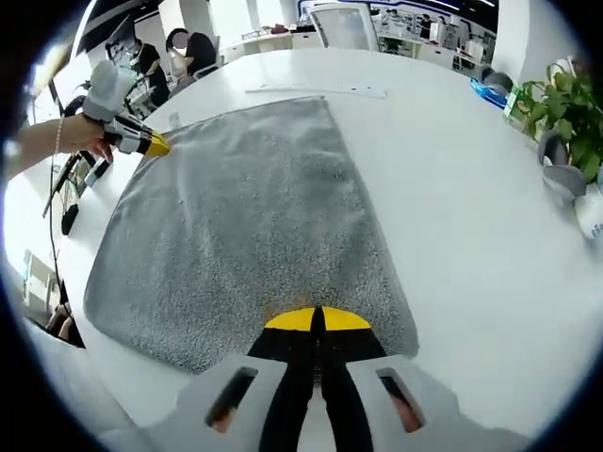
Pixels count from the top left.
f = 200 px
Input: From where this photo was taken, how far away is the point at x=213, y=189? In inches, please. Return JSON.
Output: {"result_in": 7.3}
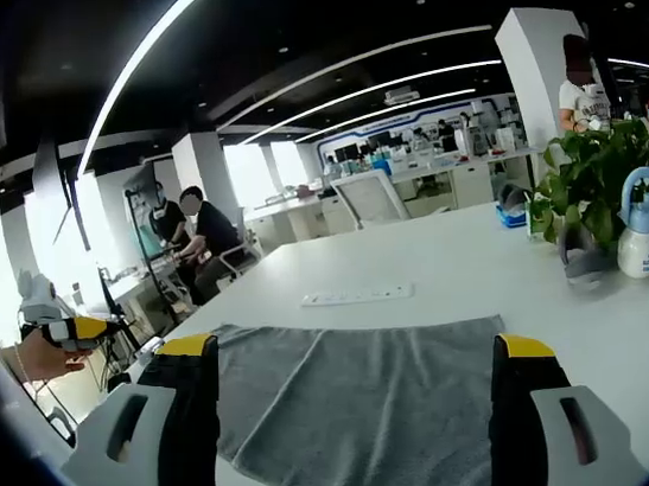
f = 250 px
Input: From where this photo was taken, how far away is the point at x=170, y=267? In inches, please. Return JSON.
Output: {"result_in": 84.6}
